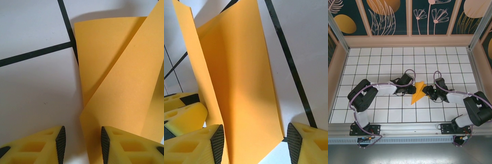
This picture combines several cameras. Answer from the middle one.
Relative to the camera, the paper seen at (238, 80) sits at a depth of 0.117m.
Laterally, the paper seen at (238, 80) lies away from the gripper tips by 0.014m to the left.
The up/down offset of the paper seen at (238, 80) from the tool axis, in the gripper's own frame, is 0.019m up.
